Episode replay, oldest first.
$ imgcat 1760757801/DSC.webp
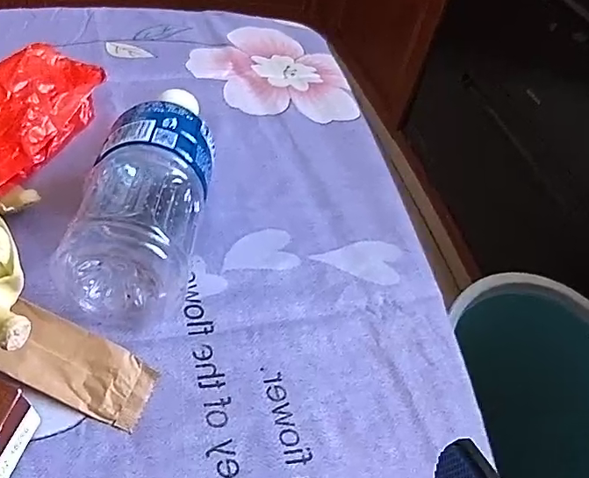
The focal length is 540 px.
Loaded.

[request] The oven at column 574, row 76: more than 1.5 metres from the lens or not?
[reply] No
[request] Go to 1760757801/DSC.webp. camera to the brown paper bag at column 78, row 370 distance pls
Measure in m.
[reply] 0.228 metres
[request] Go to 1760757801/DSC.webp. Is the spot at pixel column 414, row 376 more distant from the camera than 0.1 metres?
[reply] Yes
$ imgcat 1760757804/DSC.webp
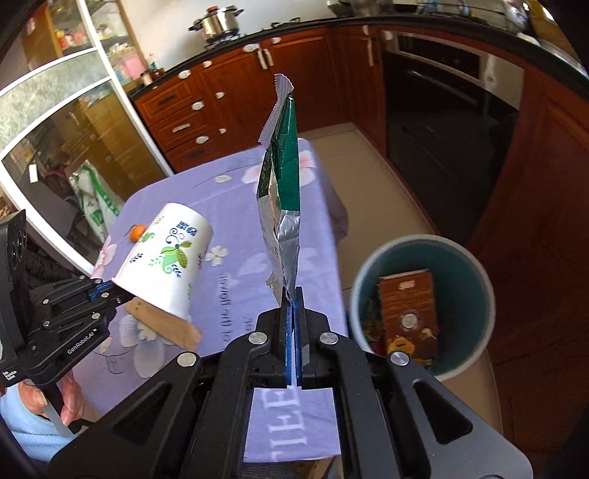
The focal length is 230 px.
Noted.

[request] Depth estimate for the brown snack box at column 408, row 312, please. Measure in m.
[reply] 0.350 metres
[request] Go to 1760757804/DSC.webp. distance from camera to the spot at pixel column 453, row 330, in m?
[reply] 0.324 metres
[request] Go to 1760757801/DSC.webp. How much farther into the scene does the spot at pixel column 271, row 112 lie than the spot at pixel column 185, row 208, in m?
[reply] 0.162 metres
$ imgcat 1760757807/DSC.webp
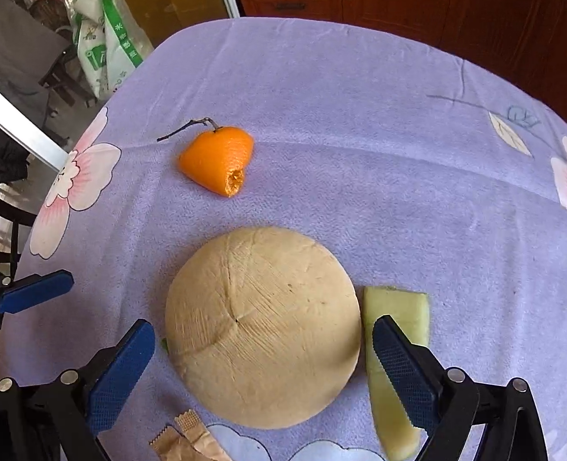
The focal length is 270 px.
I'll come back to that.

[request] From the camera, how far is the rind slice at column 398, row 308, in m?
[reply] 0.111 metres
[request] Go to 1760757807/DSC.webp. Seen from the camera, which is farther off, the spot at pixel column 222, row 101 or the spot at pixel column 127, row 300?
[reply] The spot at pixel column 222, row 101
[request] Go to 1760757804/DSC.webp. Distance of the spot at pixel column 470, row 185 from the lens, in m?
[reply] 0.433 metres
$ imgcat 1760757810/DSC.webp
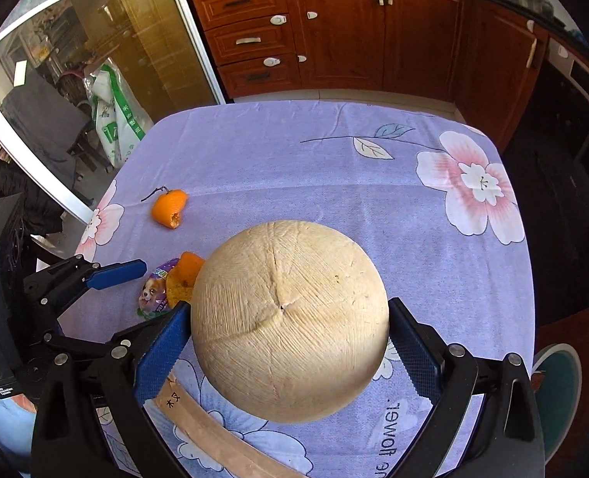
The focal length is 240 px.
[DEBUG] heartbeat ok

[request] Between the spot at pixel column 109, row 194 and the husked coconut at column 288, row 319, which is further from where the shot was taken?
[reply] The spot at pixel column 109, row 194
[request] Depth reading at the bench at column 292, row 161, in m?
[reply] 0.250 metres
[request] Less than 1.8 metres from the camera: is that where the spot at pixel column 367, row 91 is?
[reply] Yes
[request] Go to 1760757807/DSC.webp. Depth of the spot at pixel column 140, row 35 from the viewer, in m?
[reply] 0.583 metres
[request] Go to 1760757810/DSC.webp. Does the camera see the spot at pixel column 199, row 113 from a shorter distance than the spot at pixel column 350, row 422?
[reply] No
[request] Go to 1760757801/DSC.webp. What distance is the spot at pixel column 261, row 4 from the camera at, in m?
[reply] 1.377 metres
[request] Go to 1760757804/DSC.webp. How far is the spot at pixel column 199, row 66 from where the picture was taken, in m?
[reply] 0.890 metres
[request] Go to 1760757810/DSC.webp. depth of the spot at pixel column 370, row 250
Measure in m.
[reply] 0.192 metres
